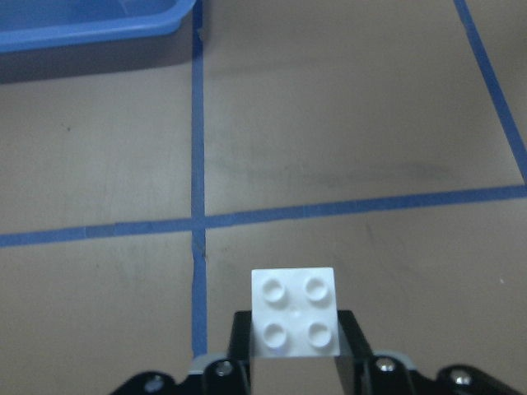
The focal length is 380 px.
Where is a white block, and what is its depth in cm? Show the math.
Location: (295, 321)
Edges: (294, 269), (296, 356)
Span in the image = √((296 - 294)² + (356 - 269)²) = 87 px
Real span ≈ 3.1 cm
Depth = focal length · real span / span in the image = 380 · 3.1 / 87 = 13.5 cm
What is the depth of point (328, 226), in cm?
26.8
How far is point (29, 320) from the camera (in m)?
0.259
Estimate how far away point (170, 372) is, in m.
0.238
